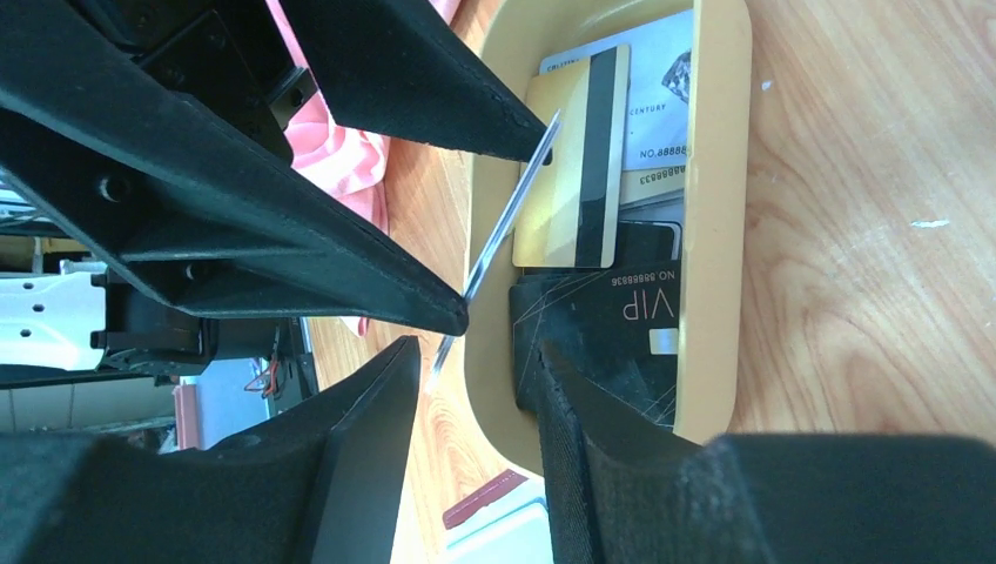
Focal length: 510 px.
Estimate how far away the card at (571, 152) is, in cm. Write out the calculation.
Physical span ≈ 8.4 cm
Endpoints: (562, 266), (580, 60)
Span in the image = √((580 - 562)² + (266 - 60)²) = 207 px
Distance = focal length · physical span / span in the image = 510 · 8.4 / 207 = 20.7 cm
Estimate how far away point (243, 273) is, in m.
0.13
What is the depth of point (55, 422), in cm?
334.6
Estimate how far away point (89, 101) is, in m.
0.08
